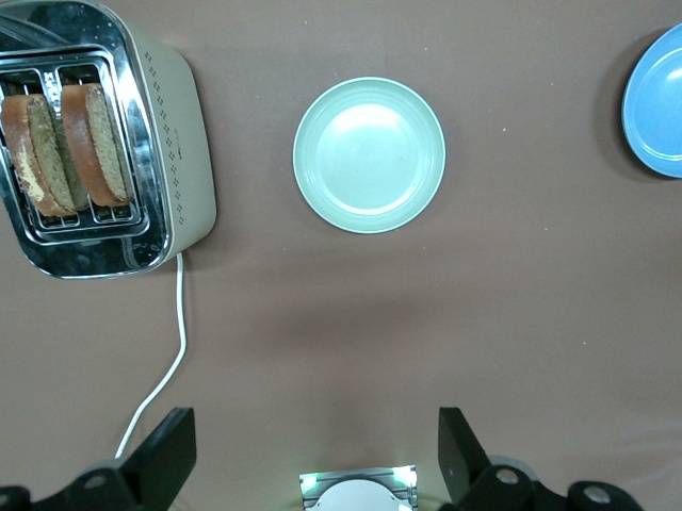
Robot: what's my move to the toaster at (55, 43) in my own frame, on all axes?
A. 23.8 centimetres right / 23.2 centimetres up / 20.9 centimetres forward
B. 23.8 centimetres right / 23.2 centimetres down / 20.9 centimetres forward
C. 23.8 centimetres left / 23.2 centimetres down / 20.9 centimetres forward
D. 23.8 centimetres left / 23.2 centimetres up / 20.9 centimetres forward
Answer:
D
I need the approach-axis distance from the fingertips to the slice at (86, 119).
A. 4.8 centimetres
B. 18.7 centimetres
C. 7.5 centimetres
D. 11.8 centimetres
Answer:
B
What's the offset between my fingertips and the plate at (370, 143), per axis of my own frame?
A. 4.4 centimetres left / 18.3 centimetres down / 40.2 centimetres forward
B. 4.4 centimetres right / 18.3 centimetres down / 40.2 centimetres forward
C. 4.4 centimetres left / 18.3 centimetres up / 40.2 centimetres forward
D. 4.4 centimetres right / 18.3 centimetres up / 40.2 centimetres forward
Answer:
D
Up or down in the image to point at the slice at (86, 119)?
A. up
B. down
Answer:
A
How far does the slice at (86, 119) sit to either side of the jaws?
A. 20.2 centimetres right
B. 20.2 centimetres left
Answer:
B
